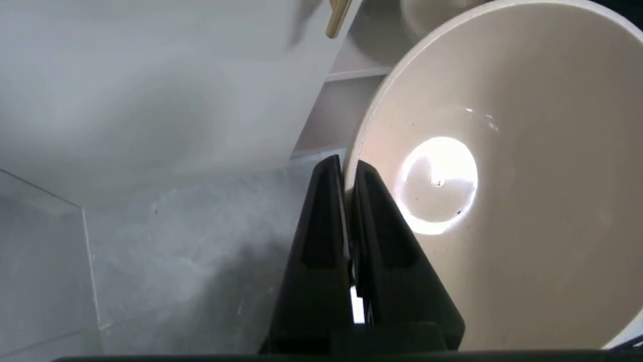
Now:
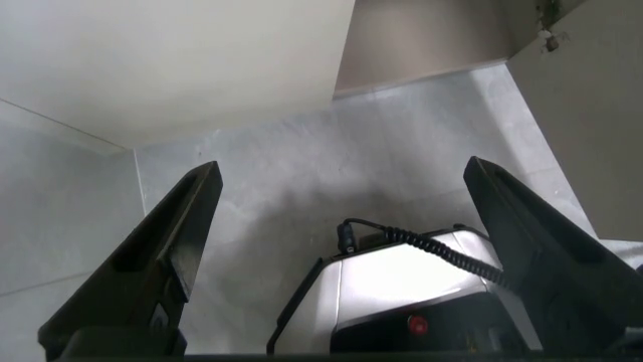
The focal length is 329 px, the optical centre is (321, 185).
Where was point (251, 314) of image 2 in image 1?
out of view
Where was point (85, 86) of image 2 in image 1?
[72, 149]
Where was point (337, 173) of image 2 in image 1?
[290, 225]
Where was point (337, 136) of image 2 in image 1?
[289, 191]
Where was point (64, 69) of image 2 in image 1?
[61, 134]
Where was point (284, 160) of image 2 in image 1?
[241, 215]
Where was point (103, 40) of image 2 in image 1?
[113, 111]
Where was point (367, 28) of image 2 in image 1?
[316, 101]
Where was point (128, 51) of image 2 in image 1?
[129, 120]
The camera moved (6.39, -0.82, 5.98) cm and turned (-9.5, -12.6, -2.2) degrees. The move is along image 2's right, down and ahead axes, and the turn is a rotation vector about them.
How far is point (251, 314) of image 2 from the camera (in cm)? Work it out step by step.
Same point in image 1: out of view, so can't triangulate
Estimated depth: about 69.2 cm
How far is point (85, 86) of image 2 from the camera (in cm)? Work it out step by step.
Same point in image 1: (72, 149)
Lens distortion: small
Corrected for the turn = (72, 149) rotated by (9.5, 12.6, 2.2) degrees = (168, 93)
Disparity in x = 168 - 85 = 83 px
Pixels from centre = 168 - 321 = -153 px
Depth = (focal length * move right - pixels from centre * move ahead) / disparity = (329 * 6.39 - (-153) * 5.98) / 83 = (2102.31 - (-914.94)) / 83 = 3017.25 / 83 = 36.4 cm
